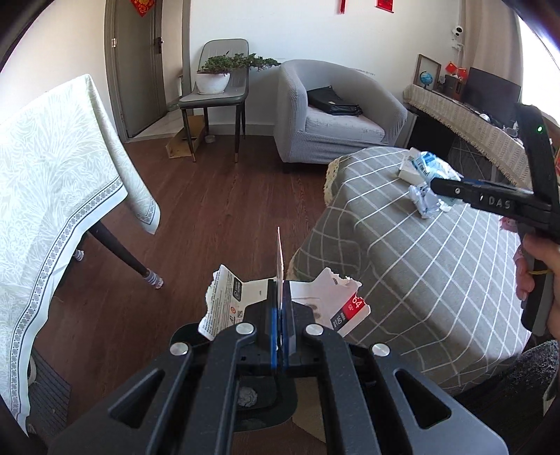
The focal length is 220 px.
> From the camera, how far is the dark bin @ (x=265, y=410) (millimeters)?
The depth is 449 millimeters.
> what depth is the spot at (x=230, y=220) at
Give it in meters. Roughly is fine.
The spot at (x=230, y=220) sits about 0.97 meters away.
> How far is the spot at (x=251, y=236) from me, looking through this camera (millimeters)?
I'd say 907 millimeters.
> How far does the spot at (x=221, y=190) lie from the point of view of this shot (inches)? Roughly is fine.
Depth: 44 inches.
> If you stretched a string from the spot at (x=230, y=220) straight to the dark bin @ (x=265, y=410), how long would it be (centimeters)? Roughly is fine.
Just about 78 centimeters.
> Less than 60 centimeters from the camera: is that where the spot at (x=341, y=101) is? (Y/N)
N
